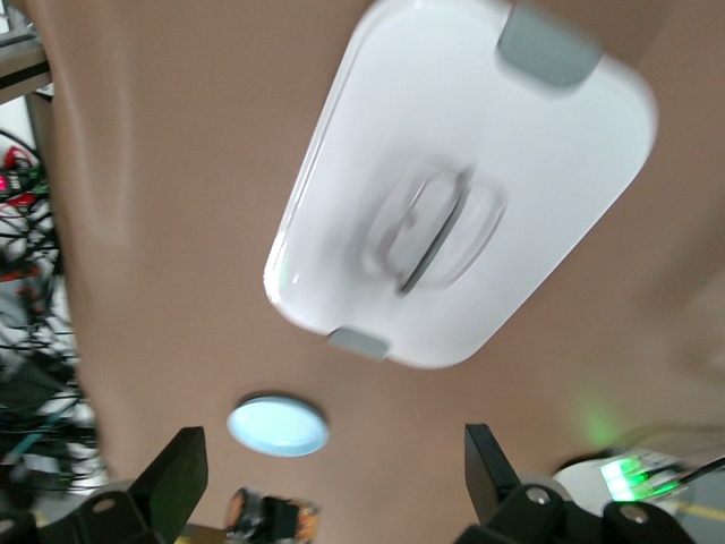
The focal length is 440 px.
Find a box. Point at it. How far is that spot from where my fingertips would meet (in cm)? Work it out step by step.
Where the fingertips would meet: at (336, 433), depth ≈ 16.4 cm
Box: at (532, 170), depth ≈ 33.3 cm
Forward = object depth - fingertip depth = 33.3 - 16.4 = 16.9 cm
Right of the fingertips ≈ 13.9 cm
Down from the fingertips ≈ -13.8 cm
Total distance = √(forward² + right² + down²) = √(16.9² + 13.9² + (-13.8)²) = 25.9 cm
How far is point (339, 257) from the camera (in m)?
0.40
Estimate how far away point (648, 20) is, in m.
0.40
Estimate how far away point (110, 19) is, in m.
0.43
